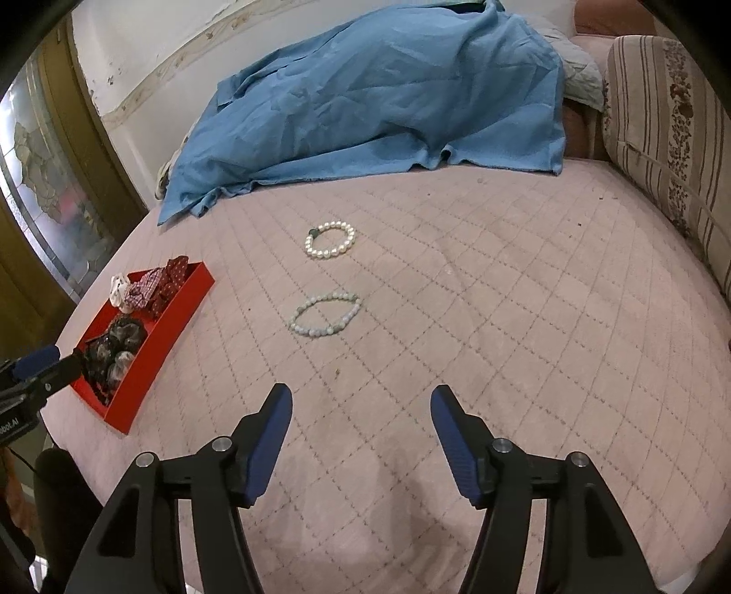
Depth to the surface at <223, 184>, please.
roughly 57.2 cm
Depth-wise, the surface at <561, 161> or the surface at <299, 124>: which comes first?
the surface at <561, 161>
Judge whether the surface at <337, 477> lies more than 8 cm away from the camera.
yes
